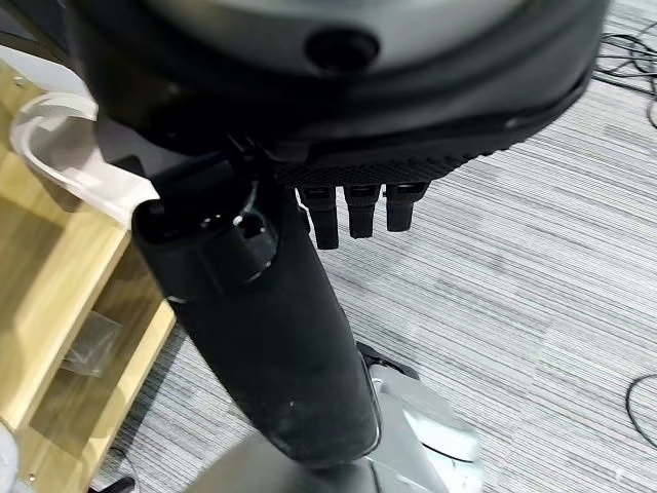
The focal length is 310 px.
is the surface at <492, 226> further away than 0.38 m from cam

Yes.

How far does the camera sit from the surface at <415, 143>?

It's about 0.051 m away.

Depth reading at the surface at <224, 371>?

Close to 0.067 m.

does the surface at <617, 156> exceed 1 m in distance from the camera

No.

